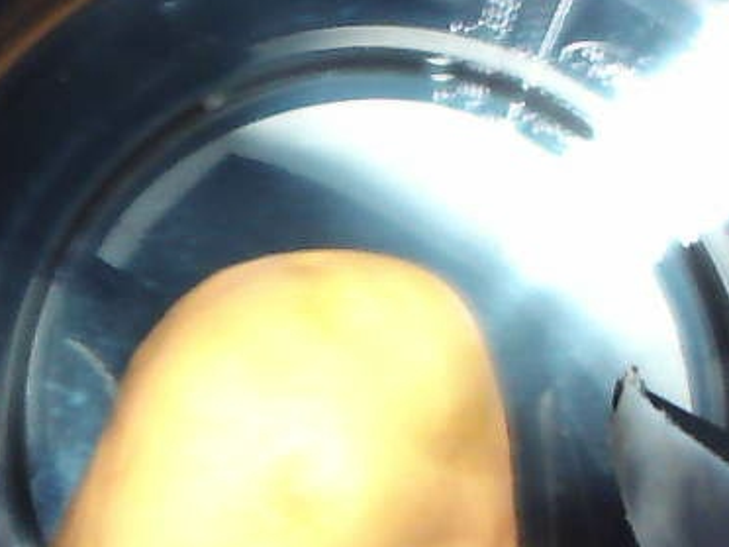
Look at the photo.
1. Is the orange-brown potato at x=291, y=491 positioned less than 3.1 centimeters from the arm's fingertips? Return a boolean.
False
